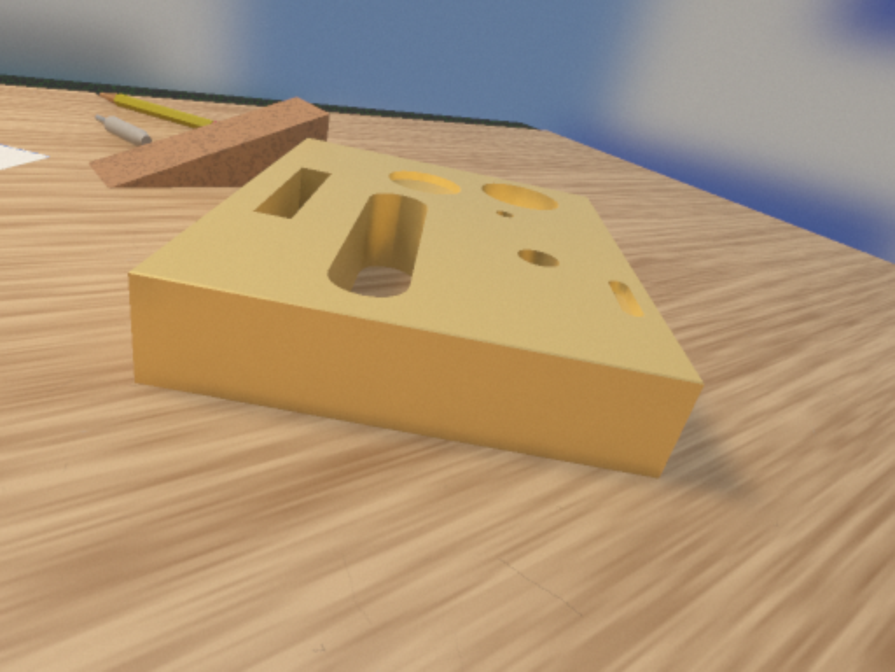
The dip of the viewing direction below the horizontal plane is 28°.
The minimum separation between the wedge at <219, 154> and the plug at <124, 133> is 0.027 meters.
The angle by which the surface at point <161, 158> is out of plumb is 70°.
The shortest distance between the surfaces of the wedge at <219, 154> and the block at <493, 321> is 0.025 meters.
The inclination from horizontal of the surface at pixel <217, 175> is 90°.
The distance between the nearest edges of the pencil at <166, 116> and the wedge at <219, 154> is 0.061 meters.
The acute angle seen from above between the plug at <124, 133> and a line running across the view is 36°.
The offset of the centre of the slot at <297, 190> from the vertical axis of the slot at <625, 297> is 0.139 meters.
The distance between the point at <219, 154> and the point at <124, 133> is 0.090 meters.
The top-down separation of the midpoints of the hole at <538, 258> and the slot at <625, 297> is 0.038 meters.
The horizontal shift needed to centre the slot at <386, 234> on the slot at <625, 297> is 0.091 meters.
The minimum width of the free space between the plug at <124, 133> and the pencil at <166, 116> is 0.050 meters.
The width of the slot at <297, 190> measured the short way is 0.014 meters.
